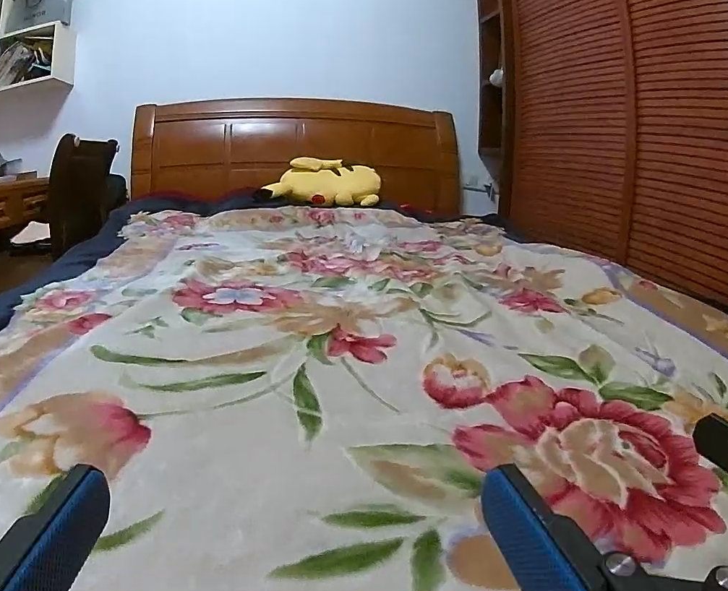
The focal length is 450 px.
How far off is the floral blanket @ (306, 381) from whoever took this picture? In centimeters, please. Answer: 42.2 cm.
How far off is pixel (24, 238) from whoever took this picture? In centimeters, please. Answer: 119.2 cm.
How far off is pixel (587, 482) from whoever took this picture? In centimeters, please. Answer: 29.2 cm.
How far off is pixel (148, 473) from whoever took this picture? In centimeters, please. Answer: 26.0 cm.
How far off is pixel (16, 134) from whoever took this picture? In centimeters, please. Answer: 149.7 cm.
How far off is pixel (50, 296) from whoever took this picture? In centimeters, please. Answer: 63.2 cm.
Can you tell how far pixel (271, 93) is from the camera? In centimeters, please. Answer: 175.9 cm.
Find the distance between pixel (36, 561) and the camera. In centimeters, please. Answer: 5.6 cm.
